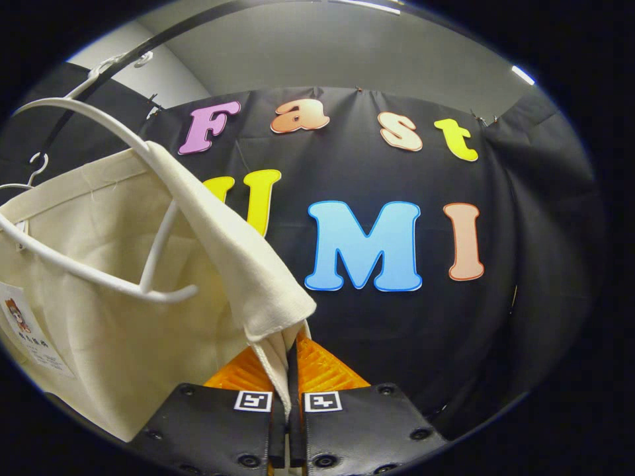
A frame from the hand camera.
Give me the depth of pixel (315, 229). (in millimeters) 613 mm.
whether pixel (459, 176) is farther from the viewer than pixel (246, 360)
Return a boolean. True
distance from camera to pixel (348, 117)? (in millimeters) 719 mm.
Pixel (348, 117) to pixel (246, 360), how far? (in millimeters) 904 mm.
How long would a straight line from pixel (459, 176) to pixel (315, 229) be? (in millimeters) 637 mm.
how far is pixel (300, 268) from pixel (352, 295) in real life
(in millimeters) 175 mm.
